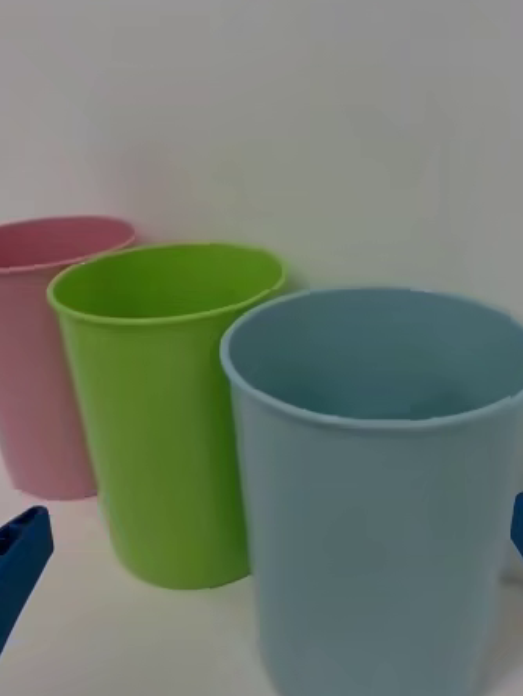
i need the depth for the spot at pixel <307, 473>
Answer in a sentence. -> From the lens, the spot at pixel <307, 473> is about 278 mm away.
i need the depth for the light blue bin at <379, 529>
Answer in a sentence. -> From the lens, the light blue bin at <379, 529> is about 279 mm away.
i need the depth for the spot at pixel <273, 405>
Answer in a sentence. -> From the lens, the spot at pixel <273, 405> is about 272 mm away.
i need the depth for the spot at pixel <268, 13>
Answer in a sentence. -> From the lens, the spot at pixel <268, 13> is about 416 mm away.
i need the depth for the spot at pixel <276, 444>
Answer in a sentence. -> From the lens, the spot at pixel <276, 444> is about 283 mm away.
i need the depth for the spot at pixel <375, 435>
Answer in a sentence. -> From the lens, the spot at pixel <375, 435> is about 253 mm away.
